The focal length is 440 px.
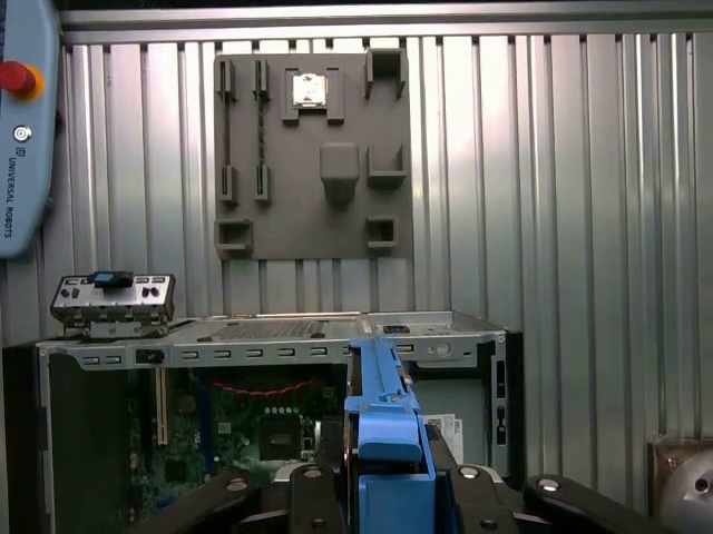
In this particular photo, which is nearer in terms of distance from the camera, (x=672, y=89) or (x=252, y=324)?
(x=252, y=324)

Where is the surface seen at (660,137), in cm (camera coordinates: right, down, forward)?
(33.9, -15.1, 48.6)

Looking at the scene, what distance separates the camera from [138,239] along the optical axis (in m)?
0.473

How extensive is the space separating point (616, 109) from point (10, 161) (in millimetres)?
638

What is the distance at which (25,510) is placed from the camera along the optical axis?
0.299 meters

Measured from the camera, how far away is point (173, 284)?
0.354 m

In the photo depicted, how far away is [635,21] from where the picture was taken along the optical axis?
1.581 feet

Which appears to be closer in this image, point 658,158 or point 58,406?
point 58,406

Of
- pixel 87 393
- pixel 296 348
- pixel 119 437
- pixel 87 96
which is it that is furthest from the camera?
pixel 87 96

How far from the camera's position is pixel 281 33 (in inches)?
18.63

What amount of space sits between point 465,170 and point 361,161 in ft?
0.374

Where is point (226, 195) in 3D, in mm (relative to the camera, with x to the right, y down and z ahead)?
(-131, -78, 443)

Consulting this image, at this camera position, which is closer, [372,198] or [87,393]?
[87,393]

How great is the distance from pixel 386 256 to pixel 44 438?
1.083 feet

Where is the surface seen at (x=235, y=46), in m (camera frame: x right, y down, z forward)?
(-0.131, -0.245, 0.472)

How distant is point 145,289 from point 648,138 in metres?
0.536

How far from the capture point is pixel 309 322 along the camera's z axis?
0.398 metres

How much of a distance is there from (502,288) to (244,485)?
0.423m

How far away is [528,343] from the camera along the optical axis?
0.483m

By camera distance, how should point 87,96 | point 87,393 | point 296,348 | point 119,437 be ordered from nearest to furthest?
1. point 296,348
2. point 87,393
3. point 119,437
4. point 87,96

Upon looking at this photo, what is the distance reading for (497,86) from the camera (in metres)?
0.480

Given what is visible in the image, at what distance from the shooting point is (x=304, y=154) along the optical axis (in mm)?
465

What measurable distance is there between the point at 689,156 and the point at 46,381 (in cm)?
65.0
